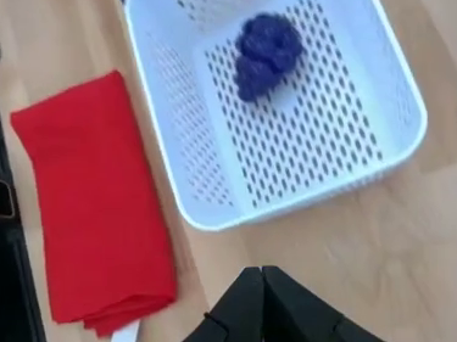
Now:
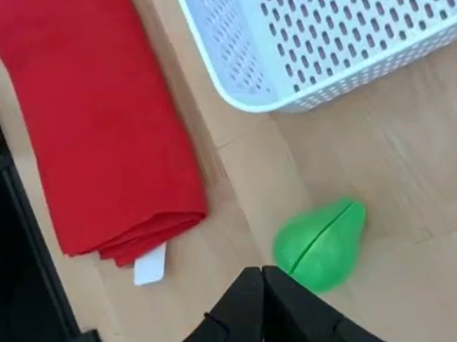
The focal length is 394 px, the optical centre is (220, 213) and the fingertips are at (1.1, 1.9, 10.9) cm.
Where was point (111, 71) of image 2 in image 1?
[113, 173]
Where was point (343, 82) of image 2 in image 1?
[290, 204]
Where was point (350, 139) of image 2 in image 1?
[295, 249]
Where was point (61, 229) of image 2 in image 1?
[54, 297]
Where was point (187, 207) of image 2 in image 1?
[159, 291]
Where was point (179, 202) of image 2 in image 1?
[154, 286]
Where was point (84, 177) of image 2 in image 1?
[80, 255]
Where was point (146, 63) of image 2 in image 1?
[141, 171]
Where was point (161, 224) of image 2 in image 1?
[138, 303]
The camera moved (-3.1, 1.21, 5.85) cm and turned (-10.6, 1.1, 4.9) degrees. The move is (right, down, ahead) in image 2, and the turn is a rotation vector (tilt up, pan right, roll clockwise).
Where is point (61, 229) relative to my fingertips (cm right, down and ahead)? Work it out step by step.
Same point in image 1: (54, 297)
Lens distortion: small
Without the rotation = (54, 297) rotated by (10.6, -1.1, -4.9) degrees = (54, 237)
Disparity in y = 237 - 229 = 8 px, too small to triangulate
Depth ≈ 32.6 cm
Right of the camera = (x - centre x) * depth / focal length = (61 - 220) * 32.6 / 394 = -13.2 cm
Down from the camera = (y - centre y) * depth / focal length = (229 - 213) * 32.6 / 394 = 1.3 cm
Offset = (right, down, depth) - fingertips = (-13.2, 1.3, 32.6) - (1.1, 1.9, 10.9) = (-14.3, -0.6, 21.7) cm
Between the fingers? no
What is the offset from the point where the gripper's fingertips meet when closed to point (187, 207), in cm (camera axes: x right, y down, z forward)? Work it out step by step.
Same point in image 1: (159, 291)
Lens distortion: small
Without the rotation = (159, 291) rotated by (10.6, -1.1, -4.9) degrees = (156, 222)
Disparity in x = 156 - 187 = -31 px
Pixels from centre = 156 - 220 = -64 px
Depth = (focal length * move right - pixels from centre * move ahead) / disparity = (394 * (-3.1) - (-64) * 5.85) / (-31) = (-1221.4 - (-374.4)) / (-31) = -847 / (-31) = 27.3 cm
Right of the camera = (x - centre x) * depth / focal length = (187 - 220) * 27.3 / 394 = -2.3 cm
Down from the camera = (y - centre y) * depth / focal length = (207 - 213) * 27.3 / 394 = -0.4 cm
Offset = (right, down, depth) - fingertips = (-2.3, -0.4, 27.3) - (1.1, 1.9, 10.9) = (-3.4, -2.3, 16.4) cm
Between the fingers? no
